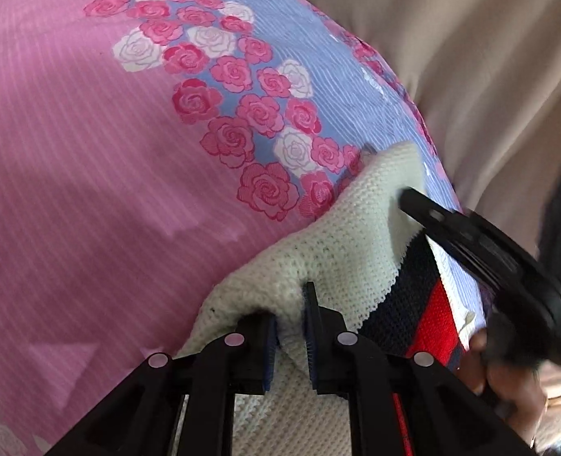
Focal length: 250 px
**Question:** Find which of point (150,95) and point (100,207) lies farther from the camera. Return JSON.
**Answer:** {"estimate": "point (150,95)"}

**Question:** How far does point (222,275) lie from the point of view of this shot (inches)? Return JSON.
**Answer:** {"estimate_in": 4.7}

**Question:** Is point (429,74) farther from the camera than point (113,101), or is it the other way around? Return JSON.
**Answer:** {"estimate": "point (429,74)"}

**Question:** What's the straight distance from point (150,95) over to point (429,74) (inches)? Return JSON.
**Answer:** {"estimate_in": 15.8}

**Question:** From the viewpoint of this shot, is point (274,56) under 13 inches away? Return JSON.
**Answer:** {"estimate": true}

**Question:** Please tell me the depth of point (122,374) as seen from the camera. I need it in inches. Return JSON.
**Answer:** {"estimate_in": 3.1}

